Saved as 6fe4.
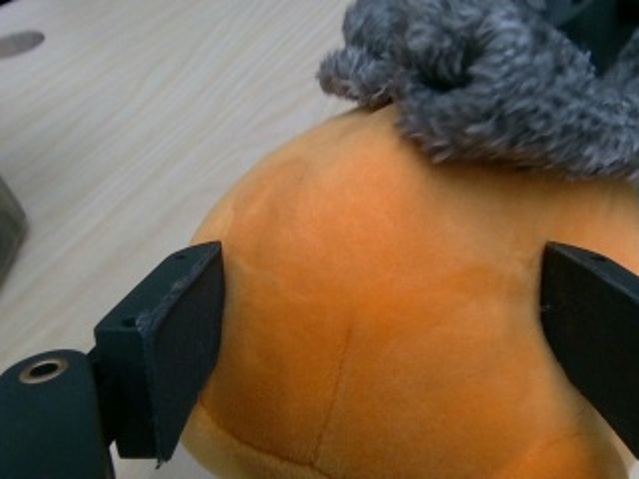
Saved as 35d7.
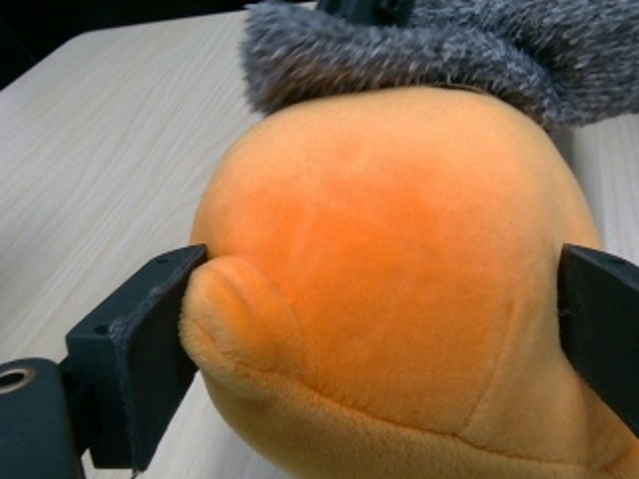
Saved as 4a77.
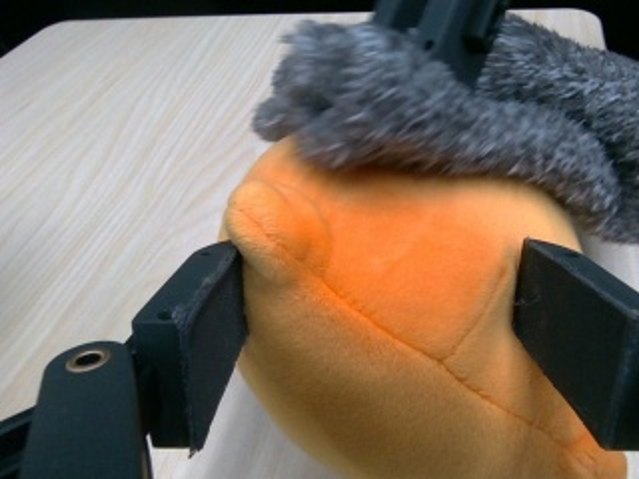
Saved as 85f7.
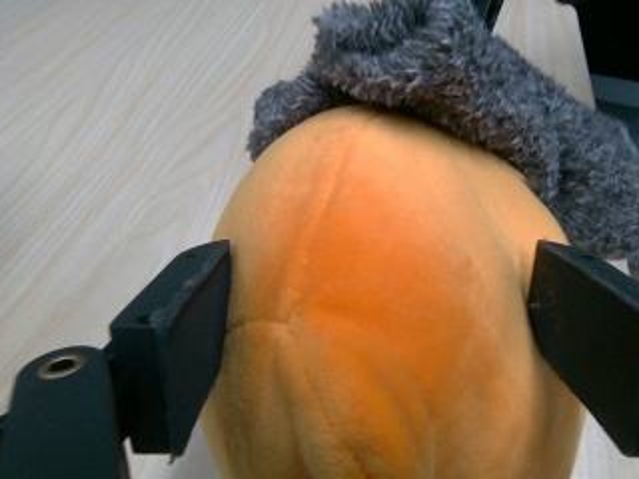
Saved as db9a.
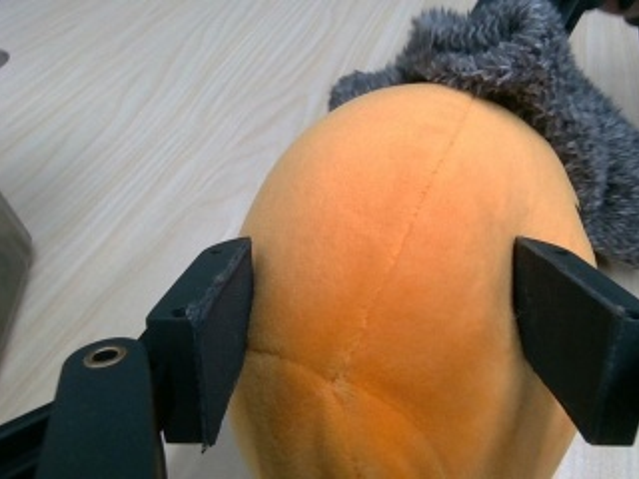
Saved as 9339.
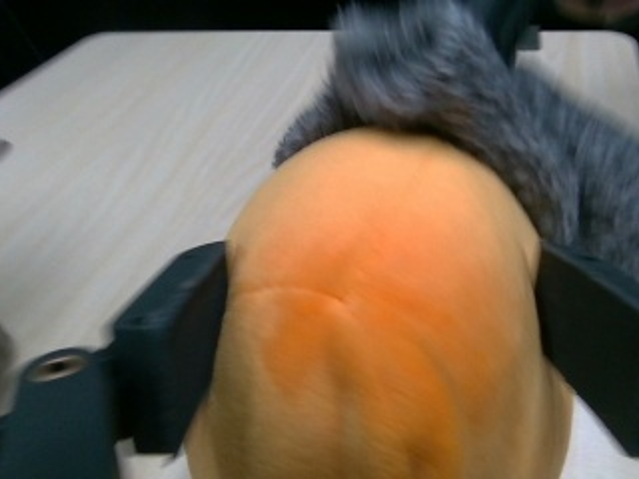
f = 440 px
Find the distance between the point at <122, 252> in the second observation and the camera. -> 0.260 m
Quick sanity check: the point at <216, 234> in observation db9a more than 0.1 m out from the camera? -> Yes
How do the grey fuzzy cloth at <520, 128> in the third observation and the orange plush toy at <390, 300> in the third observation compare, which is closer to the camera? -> The orange plush toy
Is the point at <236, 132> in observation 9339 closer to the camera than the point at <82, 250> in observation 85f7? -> No
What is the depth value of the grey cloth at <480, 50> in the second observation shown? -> 0.126 m
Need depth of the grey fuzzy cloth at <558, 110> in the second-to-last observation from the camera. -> 0.142 m
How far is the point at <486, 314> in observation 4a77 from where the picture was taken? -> 0.083 m
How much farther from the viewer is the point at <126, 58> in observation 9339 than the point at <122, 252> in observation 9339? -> 0.216 m
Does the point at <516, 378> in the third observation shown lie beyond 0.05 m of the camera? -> Yes
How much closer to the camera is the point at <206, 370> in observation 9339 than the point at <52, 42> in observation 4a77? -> 0.421 m
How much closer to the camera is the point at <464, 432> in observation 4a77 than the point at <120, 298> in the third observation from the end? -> 0.137 m
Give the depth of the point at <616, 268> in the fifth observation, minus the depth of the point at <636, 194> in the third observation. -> 0.073 m
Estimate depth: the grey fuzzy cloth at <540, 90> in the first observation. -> 0.075 m
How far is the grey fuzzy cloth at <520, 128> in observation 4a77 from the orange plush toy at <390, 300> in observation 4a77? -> 0.062 m
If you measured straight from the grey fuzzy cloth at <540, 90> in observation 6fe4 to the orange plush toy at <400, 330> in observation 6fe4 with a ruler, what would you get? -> 0.050 m
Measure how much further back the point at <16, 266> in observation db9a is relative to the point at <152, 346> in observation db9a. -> 0.155 m
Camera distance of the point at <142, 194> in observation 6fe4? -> 0.238 m
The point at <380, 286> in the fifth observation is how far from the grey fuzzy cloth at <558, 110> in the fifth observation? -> 0.107 m
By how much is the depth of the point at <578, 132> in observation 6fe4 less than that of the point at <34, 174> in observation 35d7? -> 0.274 m
